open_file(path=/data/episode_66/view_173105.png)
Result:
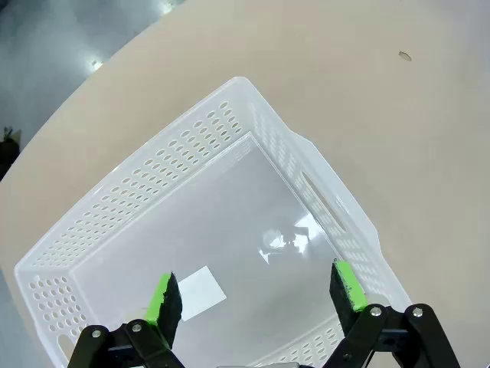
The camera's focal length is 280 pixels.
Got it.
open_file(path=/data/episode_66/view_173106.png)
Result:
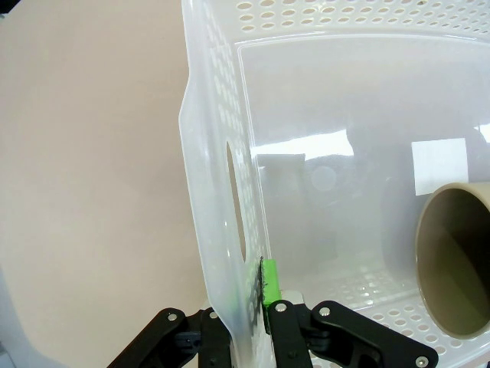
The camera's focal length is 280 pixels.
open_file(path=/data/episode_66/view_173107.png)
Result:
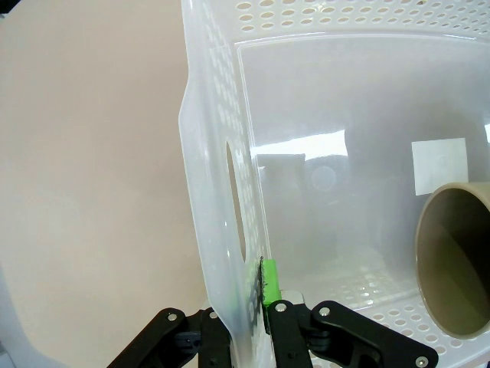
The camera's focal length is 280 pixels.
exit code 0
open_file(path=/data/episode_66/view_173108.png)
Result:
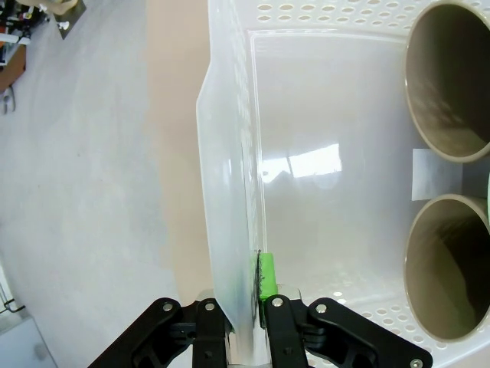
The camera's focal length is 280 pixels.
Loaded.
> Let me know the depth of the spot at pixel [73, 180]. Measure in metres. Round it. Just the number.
1.51
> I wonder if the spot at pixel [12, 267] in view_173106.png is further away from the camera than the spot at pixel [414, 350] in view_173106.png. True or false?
true
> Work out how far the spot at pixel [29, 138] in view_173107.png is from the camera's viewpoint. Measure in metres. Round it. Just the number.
0.26
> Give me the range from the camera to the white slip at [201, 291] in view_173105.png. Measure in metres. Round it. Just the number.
0.24
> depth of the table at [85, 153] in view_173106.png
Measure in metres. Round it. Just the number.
0.24
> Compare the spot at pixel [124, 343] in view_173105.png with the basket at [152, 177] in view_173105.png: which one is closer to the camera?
spot at pixel [124, 343] in view_173105.png
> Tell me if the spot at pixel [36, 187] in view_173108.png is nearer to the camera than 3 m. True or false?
true
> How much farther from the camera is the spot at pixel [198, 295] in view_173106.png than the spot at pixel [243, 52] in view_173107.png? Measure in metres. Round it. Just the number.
0.05
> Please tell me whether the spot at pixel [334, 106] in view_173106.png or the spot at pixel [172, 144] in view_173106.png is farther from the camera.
spot at pixel [172, 144] in view_173106.png
